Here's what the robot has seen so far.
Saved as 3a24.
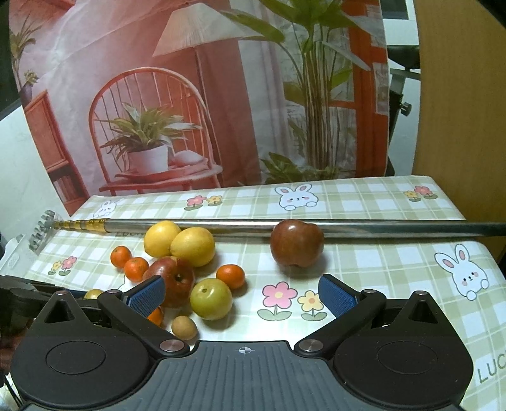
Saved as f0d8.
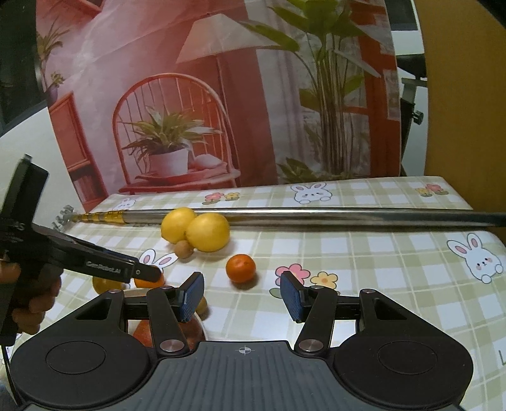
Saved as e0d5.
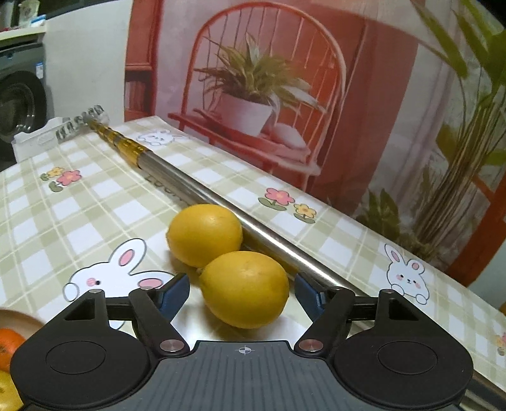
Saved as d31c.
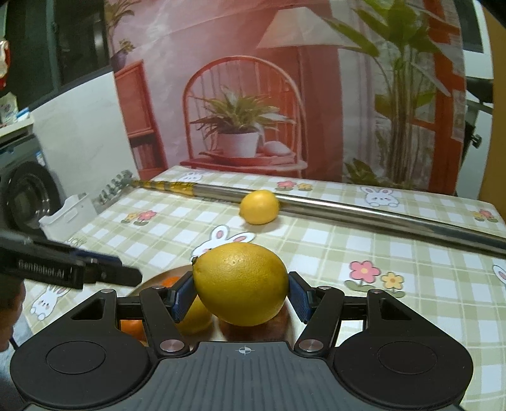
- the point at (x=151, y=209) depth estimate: 19.3 inches
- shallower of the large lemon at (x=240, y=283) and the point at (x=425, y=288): the large lemon at (x=240, y=283)
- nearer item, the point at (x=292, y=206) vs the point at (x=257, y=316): the point at (x=257, y=316)
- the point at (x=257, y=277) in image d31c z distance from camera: 4.8 inches
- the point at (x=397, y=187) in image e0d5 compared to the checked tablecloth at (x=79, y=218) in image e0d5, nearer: the checked tablecloth at (x=79, y=218) in image e0d5
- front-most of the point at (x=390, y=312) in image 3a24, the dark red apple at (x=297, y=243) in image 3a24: the point at (x=390, y=312) in image 3a24
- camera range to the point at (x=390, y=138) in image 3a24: 28.9 inches
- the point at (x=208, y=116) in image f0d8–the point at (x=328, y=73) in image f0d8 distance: 14.0 inches
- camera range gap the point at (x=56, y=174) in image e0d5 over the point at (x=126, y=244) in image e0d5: 2.5 inches
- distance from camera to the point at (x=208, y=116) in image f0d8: 24.6 inches
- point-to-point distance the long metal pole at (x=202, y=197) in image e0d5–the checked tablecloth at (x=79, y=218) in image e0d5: 5.7 inches
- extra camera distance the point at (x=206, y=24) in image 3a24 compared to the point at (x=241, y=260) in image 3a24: 3.9 inches
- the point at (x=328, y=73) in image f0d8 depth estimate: 19.6 inches
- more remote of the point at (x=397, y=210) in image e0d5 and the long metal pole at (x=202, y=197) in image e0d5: the point at (x=397, y=210) in image e0d5
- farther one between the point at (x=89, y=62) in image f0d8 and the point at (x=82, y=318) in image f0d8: the point at (x=89, y=62) in image f0d8
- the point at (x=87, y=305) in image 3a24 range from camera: 3.0 inches
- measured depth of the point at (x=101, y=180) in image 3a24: 28.9 inches
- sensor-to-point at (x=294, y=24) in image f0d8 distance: 17.3 inches
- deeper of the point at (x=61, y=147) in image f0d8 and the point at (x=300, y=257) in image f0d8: the point at (x=61, y=147) in image f0d8
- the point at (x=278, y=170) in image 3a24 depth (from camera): 26.4 inches
